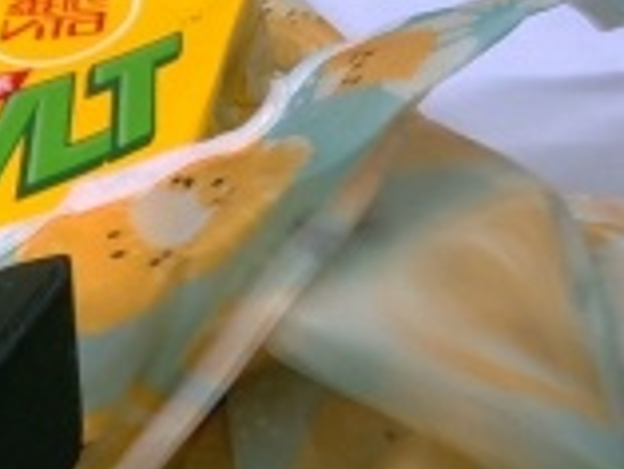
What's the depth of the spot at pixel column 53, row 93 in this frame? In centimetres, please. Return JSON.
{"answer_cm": 16.4}

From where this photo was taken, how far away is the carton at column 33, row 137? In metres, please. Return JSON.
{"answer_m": 0.157}

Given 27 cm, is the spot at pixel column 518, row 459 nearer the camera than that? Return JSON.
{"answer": true}

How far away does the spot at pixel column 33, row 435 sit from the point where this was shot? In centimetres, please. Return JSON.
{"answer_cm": 7.8}

